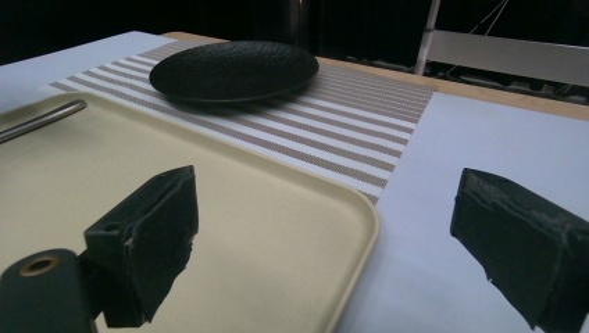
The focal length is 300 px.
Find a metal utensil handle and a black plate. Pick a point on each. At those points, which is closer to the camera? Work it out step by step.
Metal utensil handle: at (70, 107), depth: about 32.7 cm
Black plate: at (225, 72), depth: about 40.2 cm
Compare the depths: 32.7 < 40.2
Closer to the camera: metal utensil handle
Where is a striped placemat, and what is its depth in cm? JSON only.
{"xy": [334, 128], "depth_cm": 30.4}
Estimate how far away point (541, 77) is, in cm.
135.5
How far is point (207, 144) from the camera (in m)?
0.27
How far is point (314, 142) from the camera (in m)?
0.28
